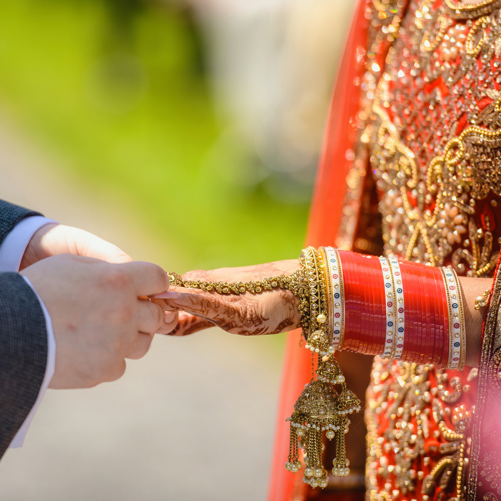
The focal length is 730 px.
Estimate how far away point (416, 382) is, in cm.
53.0
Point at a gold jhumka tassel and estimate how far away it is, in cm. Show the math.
Position in the image: (324, 378)
Endpoints: (284, 276), (335, 474)
Size in pixels = √((335 - 284)² + (474 - 276)²) = 204 px
Real size ≈ 13.5 cm
Depth = focal length × real size / size in pixels = 730 × 13.5 / 204 = 48.3 cm
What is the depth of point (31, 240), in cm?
54.8
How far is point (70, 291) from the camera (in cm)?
43.4
